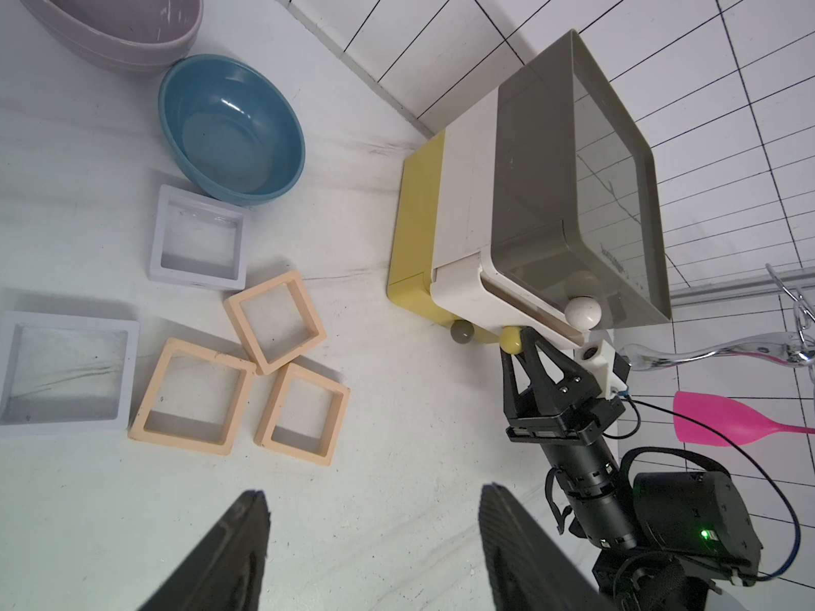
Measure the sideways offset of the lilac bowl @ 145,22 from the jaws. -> 17.9 cm left
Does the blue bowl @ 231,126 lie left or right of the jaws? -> Left
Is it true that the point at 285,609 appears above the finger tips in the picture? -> No
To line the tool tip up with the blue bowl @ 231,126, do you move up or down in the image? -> Up
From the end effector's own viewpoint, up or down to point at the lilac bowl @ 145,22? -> Up
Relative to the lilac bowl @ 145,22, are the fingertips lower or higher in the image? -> Lower
